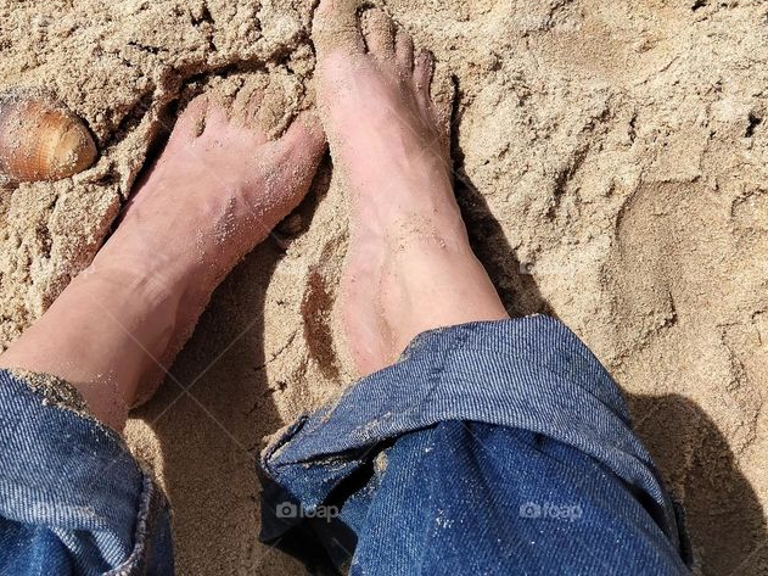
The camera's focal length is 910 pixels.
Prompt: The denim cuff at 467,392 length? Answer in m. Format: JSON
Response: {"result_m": 0.182}

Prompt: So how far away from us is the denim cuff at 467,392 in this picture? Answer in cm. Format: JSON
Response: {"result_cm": 44.1}

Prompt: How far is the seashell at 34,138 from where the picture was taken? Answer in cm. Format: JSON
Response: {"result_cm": 56.2}

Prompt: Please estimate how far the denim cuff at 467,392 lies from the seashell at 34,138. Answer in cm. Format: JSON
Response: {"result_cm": 30.3}

